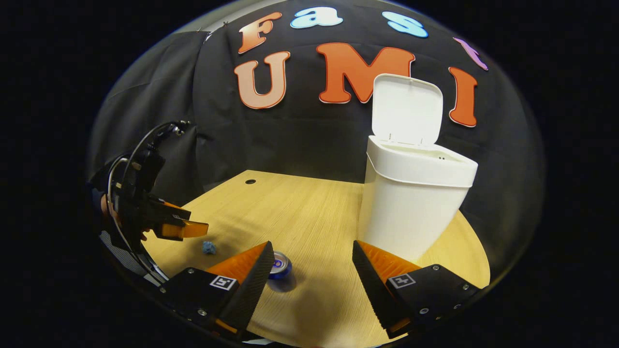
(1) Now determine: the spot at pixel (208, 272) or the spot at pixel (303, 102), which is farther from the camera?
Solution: the spot at pixel (303, 102)
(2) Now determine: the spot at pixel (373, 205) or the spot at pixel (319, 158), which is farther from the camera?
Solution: the spot at pixel (319, 158)
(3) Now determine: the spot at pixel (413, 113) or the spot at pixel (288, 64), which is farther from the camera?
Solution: the spot at pixel (288, 64)
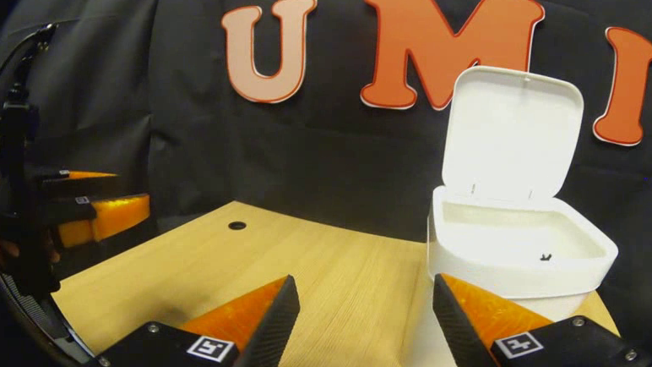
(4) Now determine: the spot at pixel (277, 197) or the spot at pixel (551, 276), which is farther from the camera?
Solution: the spot at pixel (277, 197)
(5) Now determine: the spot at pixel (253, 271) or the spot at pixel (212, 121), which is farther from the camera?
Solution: the spot at pixel (212, 121)
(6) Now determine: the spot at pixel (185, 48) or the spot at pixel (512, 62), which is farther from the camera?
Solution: the spot at pixel (185, 48)
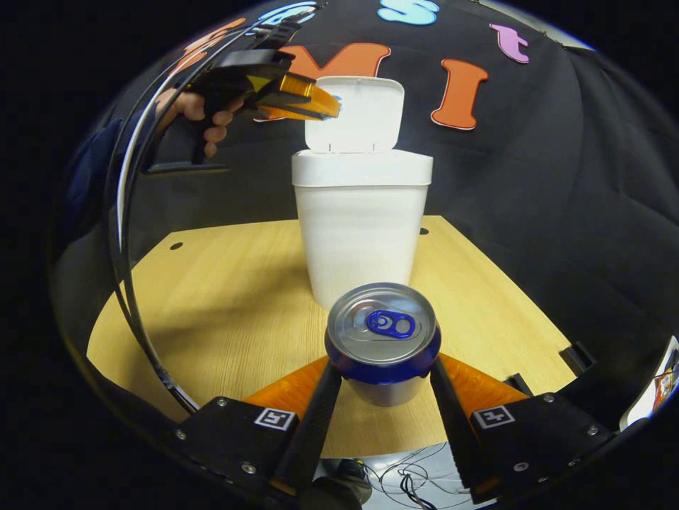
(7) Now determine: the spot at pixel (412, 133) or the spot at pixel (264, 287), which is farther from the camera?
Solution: the spot at pixel (412, 133)
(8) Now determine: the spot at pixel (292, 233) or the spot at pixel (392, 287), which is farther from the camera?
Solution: the spot at pixel (292, 233)
